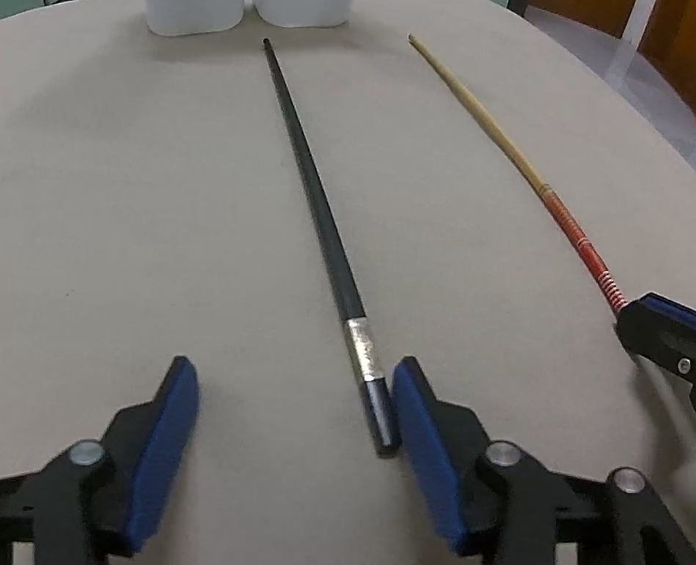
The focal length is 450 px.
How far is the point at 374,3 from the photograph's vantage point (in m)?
0.314

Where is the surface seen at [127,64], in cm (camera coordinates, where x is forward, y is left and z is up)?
(21.6, 12.4, 12.6)

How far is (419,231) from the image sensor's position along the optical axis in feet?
0.539

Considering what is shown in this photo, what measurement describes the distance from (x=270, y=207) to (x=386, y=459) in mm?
97

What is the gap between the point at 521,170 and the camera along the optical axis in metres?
0.197

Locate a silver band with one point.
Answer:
[363,349]

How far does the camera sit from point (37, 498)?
0.187ft

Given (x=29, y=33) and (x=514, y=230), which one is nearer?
(x=514, y=230)

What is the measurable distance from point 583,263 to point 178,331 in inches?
6.09

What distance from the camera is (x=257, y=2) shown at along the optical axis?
0.255m

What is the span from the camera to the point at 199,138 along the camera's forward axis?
0.180m

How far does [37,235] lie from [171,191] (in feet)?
0.181

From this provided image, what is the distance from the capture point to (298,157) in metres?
0.179

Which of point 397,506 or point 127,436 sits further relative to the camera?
point 397,506

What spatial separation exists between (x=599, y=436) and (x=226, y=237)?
14.3 cm

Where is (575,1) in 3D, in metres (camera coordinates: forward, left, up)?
(2.071, -1.427, 1.635)

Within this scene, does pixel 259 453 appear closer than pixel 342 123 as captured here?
Yes

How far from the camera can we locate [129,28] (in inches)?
9.69

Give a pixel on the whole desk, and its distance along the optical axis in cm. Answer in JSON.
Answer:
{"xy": [15, 234], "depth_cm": 13.7}
